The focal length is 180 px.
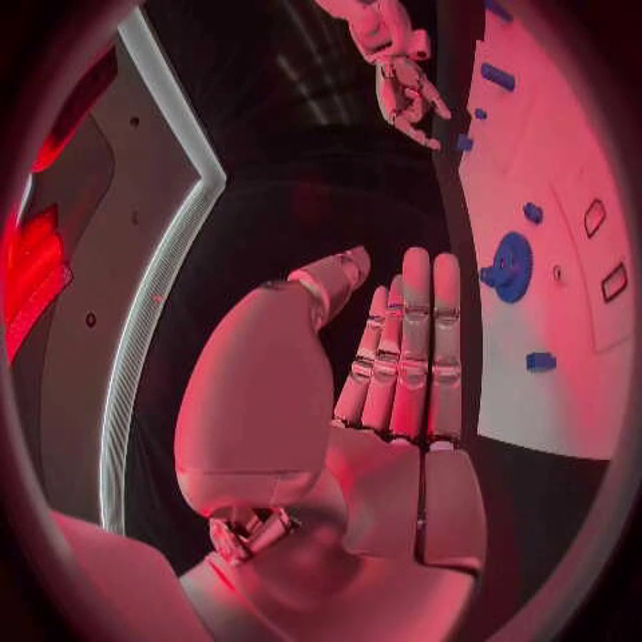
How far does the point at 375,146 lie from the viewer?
0.87m

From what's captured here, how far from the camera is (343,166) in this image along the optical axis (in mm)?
913

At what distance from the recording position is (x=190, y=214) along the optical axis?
1462mm
